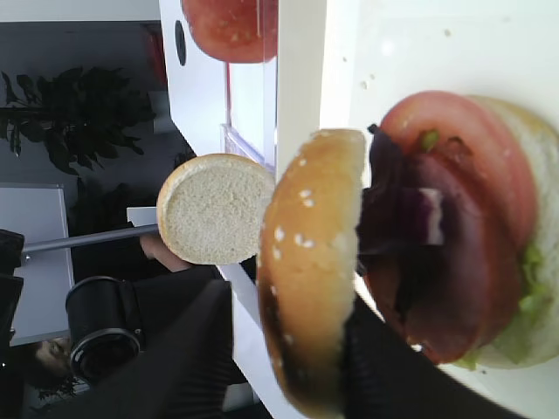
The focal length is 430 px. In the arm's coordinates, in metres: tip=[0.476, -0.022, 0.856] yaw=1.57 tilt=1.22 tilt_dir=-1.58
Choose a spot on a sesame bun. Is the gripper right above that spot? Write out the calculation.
Sesame bun: pixel (307, 255)
Where the gripper would land: (414, 284)
Error right in the image ~ 0.023 m, after correcting for the viewing angle (in raw pixels, the point is left of the landing spot)
Error up in the image ~ 0.031 m
Image right, in the arm's axes = (cos(yaw), sin(yaw)) = (cos(1.57), sin(1.57)) = (0.001, 1.000)
Image up, in the arm's axes = (-sin(yaw), cos(yaw)) = (-1.000, 0.001)
Move = error right * image right + error up * image up = 0.023 * (0.001, 1.000) + 0.031 * (-1.000, 0.001) = (-0.031, 0.023) m
Goal = tip + move = (0.476, -0.022) + (-0.031, 0.023) = (0.445, 0.001) m
Distance to move = sqrt((-0.031)**2 + 0.023**2) = 0.039 m
Lined up (within 0.02 m)? 0.039 >= 0.02, so no
